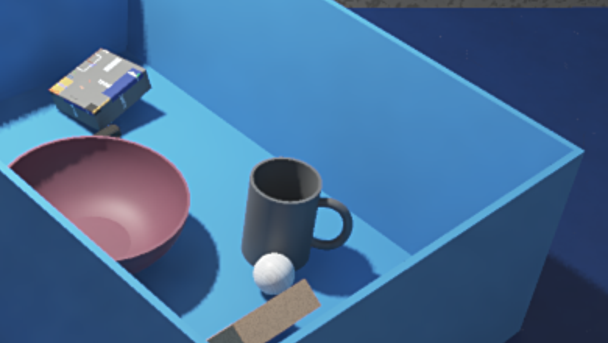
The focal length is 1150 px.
- the depth at the box at (265, 321), in millimetres? Digits only.
= 997
- How far is the box at (265, 321) from the bowl at (111, 194), in millimetres? Digits only.
= 265
- What's the z-distance of the bowl at (111, 194) from the camera, in millimetres? Digits only.
= 1175
- Please compute the straight-line distance between pixel (448, 228) and the ball at (273, 273). In millimetres, please. Digits only.
= 178
- Can you estimate how far pixel (460, 279) is from pixel (551, 275), in millimetres? Digits only.
= 285
- What's the length of the vector from pixel (123, 66) to pixel (67, 203), in millimetres? Digits only.
= 197
- From this vantage point, how far off is the ball at (273, 273), in millimetres? Digits only.
= 1087
- Please report the distance between the lens and pixel (343, 247). In millimetres, please. Digits only.
= 1179
